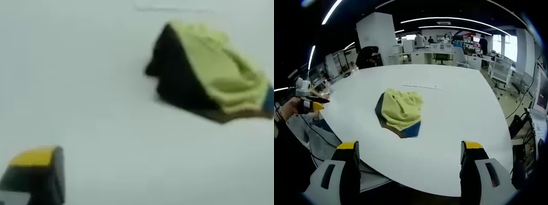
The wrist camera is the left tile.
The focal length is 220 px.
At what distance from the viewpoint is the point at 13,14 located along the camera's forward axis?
0.513m

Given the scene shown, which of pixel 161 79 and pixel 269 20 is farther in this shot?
pixel 269 20

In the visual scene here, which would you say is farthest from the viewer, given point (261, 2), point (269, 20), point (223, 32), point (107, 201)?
point (261, 2)

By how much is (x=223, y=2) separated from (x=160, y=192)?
0.677 metres

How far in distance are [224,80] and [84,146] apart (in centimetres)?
27.1

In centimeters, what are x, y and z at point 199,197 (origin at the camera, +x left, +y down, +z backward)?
(-8.2, 14.2, -28.9)

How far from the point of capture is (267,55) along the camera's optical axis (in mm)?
503

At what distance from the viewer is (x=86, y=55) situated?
44.7 centimetres

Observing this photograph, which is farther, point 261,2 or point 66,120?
point 261,2

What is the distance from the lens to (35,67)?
1.353 ft

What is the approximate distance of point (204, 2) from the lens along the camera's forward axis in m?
0.653

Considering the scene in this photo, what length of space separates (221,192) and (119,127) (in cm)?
18.7

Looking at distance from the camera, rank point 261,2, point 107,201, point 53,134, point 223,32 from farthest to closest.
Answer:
point 261,2, point 223,32, point 53,134, point 107,201

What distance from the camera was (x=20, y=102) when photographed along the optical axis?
359mm

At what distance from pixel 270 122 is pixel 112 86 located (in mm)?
314

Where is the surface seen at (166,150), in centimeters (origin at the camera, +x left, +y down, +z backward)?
(-4.4, 7.5, -33.5)

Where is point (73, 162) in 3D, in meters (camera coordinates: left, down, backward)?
(0.097, 0.091, -0.310)

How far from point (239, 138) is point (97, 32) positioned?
0.388 metres

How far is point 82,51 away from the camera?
0.451 meters

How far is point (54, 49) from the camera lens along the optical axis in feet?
1.467

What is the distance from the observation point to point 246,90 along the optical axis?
401 mm

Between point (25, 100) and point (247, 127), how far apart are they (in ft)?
1.339
